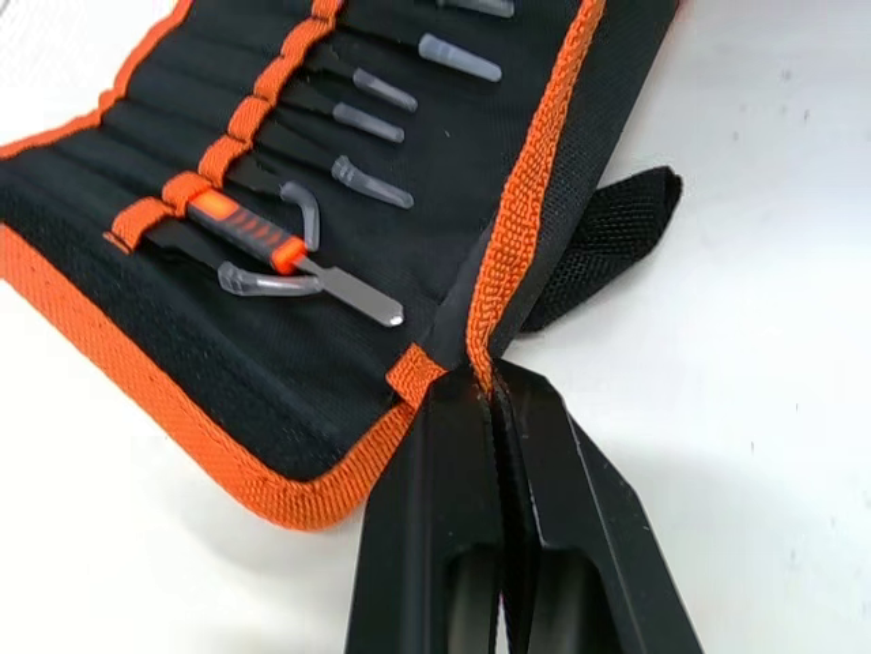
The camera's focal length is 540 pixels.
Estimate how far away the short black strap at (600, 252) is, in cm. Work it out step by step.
Physical span ≈ 1.4 cm
Opposite edges: (572, 237), (628, 267)
Apparent span = √((628 − 572)² + (267 − 237)²) = 64 px
Distance from the camera = focal length × physical span / apparent span = 540 × 1.4 / 64 = 11.8 cm
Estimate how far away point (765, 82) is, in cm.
13.3
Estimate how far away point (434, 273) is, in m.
0.122
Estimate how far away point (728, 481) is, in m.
0.104
